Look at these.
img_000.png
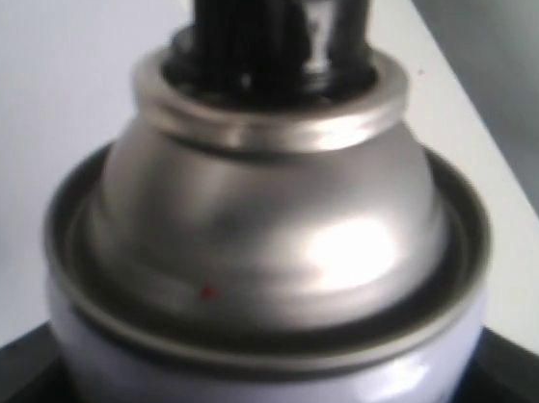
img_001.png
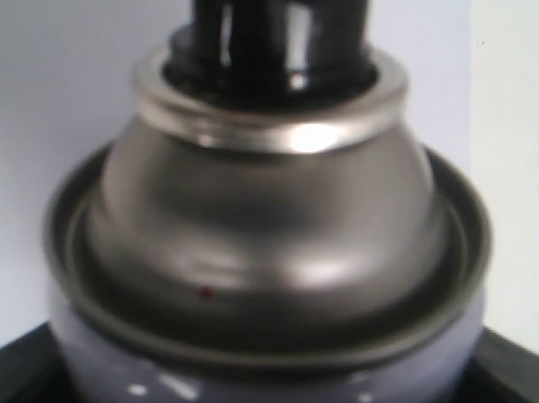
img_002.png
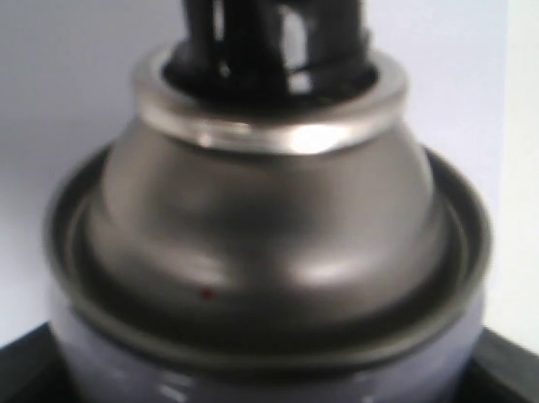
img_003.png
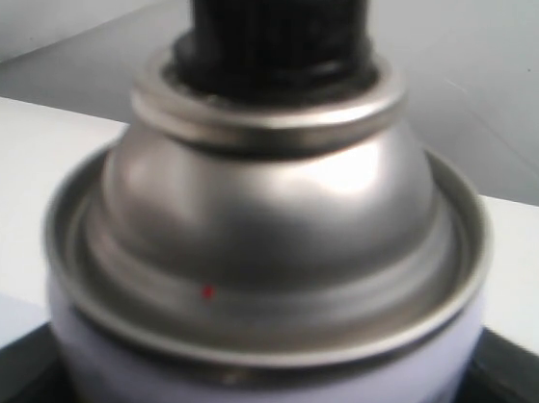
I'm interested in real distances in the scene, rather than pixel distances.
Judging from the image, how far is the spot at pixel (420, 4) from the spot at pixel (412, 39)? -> 0.026 metres
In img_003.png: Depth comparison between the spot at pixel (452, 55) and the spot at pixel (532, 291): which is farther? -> the spot at pixel (452, 55)
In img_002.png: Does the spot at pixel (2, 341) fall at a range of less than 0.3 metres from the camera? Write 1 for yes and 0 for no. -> 1
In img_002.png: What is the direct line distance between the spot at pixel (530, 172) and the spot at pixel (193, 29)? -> 0.156 metres
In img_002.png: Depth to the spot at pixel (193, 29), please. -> 0.142 metres
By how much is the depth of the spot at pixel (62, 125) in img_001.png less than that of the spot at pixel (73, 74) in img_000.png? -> 0.105 metres
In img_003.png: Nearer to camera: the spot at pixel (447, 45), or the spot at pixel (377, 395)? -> the spot at pixel (377, 395)
